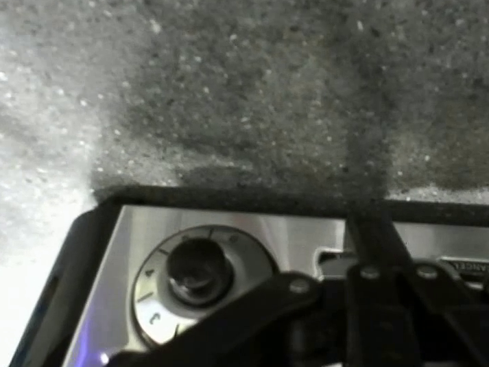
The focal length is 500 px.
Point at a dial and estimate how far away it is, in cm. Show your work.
Location: (201, 272)
Opposite edges: (133, 311), (251, 236)
Size in pixels = sqrt((251 - 133)**2 + (311 - 236)**2) = 140 px
Physical size ~ 4.6 cm
Depth = focal length * physical size / size in pixels = 500 * 4.6 / 140 = 16.4 cm
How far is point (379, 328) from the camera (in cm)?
9.7
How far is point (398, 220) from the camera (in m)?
0.209
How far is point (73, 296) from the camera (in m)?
0.177
